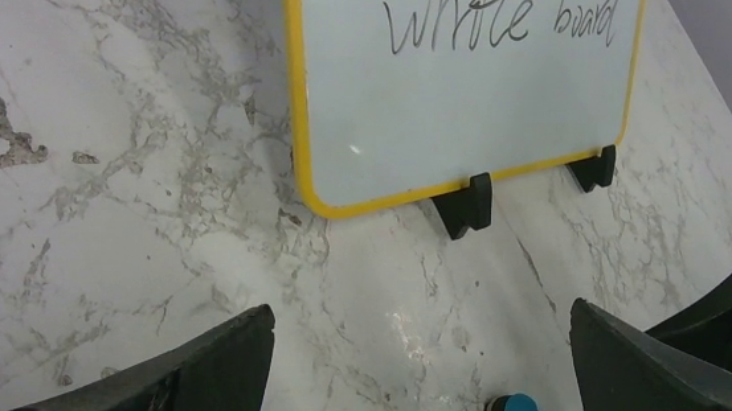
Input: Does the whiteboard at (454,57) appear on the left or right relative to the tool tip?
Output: right
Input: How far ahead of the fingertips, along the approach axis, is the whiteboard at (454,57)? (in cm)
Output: roughly 16.4 centimetres
